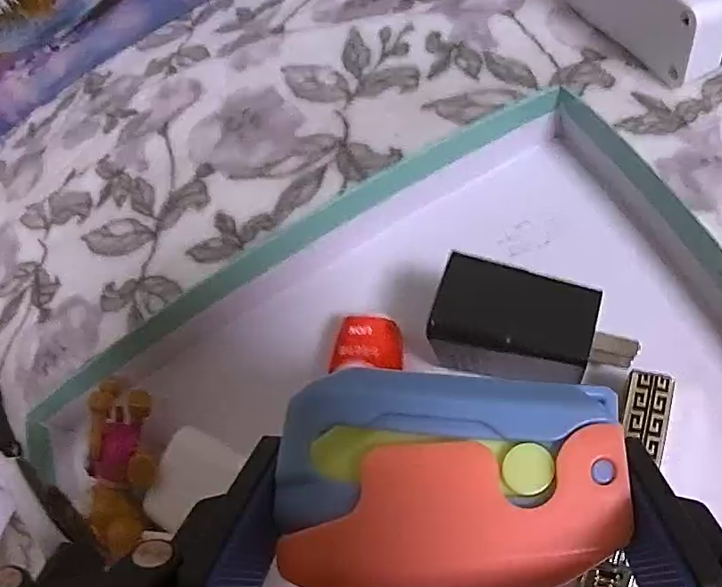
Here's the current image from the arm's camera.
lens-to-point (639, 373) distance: 0.158 m
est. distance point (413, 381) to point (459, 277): 0.066 m
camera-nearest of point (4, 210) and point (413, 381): point (413, 381)
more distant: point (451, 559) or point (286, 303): point (286, 303)
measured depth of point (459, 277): 0.171 m
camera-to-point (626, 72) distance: 0.237 m
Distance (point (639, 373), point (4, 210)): 0.436 m
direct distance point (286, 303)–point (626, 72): 0.200 m
